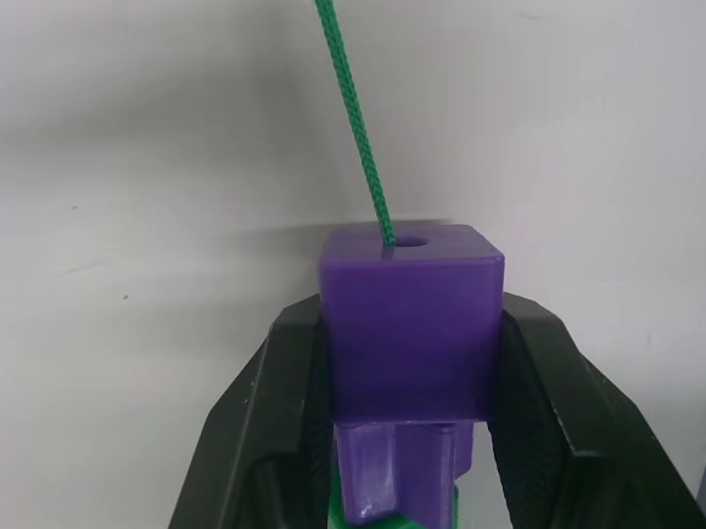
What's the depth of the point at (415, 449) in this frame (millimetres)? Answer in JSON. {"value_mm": 94}
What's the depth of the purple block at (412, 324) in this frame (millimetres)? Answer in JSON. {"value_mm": 76}
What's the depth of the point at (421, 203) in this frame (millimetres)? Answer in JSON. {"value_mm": 104}
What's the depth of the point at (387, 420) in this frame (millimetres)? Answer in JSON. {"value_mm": 84}
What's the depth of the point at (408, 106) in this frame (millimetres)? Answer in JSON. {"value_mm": 96}
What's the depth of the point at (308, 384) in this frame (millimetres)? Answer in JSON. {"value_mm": 65}
